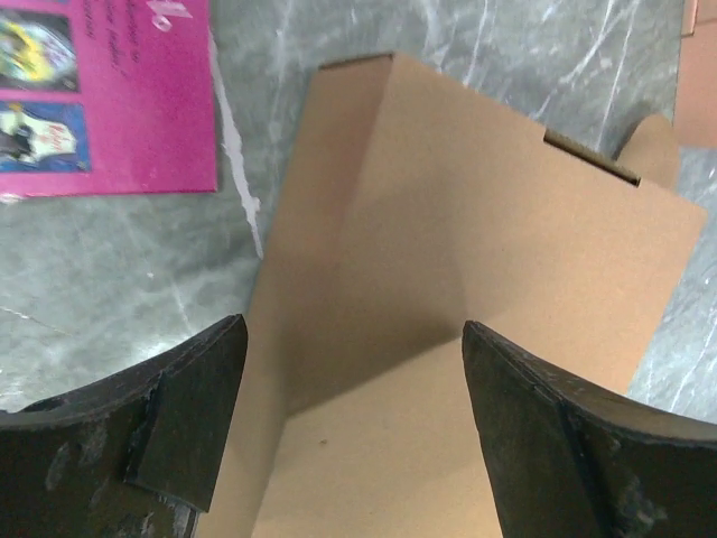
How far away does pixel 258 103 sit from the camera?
0.16 m

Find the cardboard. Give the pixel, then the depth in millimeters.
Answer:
[448,247], 139 millimeters

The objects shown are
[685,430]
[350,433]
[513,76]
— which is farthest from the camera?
[513,76]

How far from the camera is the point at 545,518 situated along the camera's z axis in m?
0.09

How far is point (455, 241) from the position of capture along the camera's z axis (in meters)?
0.14

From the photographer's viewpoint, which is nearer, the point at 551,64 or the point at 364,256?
the point at 364,256

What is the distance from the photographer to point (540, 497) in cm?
9.0

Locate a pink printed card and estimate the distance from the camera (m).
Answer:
(101, 90), 0.135 m

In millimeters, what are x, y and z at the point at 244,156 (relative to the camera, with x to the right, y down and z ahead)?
(-42, -44, 165)

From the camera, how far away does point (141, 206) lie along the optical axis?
15.5 cm

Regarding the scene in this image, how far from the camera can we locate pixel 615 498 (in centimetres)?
6.7

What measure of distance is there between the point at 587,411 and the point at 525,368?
26 millimetres

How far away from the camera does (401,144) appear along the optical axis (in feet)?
0.40

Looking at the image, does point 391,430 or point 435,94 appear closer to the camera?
point 435,94

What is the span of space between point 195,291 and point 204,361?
0.07m

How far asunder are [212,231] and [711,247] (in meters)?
0.37

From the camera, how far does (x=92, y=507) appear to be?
67mm

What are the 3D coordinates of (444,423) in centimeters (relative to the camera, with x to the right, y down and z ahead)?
(3.3, 5.7, 16.4)

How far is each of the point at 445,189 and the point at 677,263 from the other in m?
0.14
